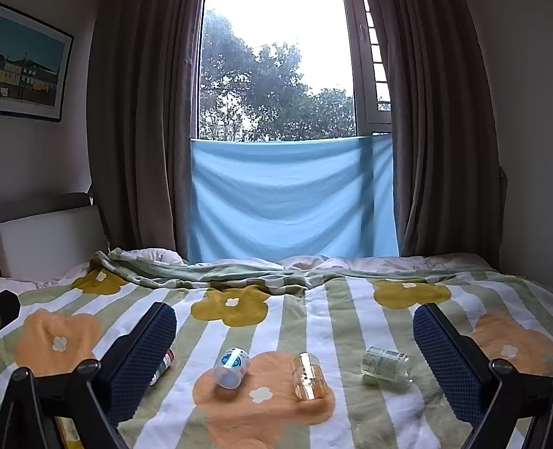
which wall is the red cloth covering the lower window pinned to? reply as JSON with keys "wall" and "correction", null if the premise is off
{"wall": null, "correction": "The cloth over the lower window is light blue, not red."}
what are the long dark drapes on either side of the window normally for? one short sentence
They're drawn across a window to block light and give privacy.
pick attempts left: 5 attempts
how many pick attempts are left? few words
5 attempts left
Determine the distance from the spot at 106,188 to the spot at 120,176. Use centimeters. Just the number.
10
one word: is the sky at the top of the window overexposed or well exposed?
Overexposed
